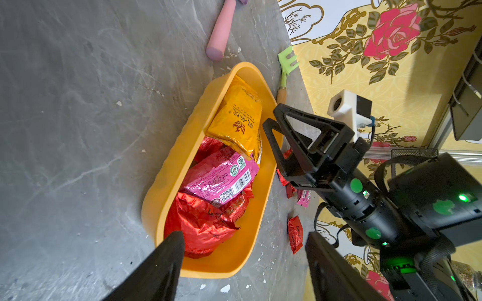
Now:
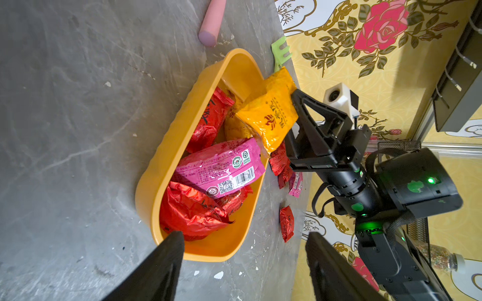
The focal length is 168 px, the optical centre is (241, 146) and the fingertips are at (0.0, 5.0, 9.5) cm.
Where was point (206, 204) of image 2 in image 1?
[212, 212]
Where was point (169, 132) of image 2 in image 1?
[176, 146]
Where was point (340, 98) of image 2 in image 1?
[341, 106]
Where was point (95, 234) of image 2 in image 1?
[104, 249]
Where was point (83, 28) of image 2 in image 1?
[97, 52]
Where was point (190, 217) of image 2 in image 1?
[200, 226]
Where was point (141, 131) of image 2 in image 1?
[150, 146]
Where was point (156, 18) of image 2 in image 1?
[165, 38]
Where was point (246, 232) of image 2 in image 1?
[253, 244]
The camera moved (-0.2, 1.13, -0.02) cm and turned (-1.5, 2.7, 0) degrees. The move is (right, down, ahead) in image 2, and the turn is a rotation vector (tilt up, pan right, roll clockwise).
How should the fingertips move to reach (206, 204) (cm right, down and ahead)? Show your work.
Same point in image 1: (212, 212)
Lens distortion: small
Corrected for the turn = (212, 212) rotated by (1.5, -2.7, 0) degrees = (204, 208)
Disparity in y = 208 - 204 = 4 px, too small to triangulate
Estimated depth ≈ 18.2 cm
Right of the camera ≈ -3.8 cm
Down from the camera ≈ 5.9 cm
From the fingertips = (right, down, depth) - fingertips = (-3.8, 5.9, 18.2) - (0.0, 5.0, 9.5) = (-3.8, 0.9, 8.7) cm
Between the fingers? no
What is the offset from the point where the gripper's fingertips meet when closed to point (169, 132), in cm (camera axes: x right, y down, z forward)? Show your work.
Same point in image 1: (176, 146)
Lens distortion: small, but non-square pixels can throw off triangulation
Estimated depth ≈ 19.1 cm
Right of the camera ≈ -8.2 cm
Down from the camera ≈ -1.4 cm
From the fingertips = (right, down, depth) - fingertips = (-8.2, -1.4, 19.1) - (0.0, 5.0, 9.5) = (-8.2, -6.4, 9.6) cm
Between the fingers? no
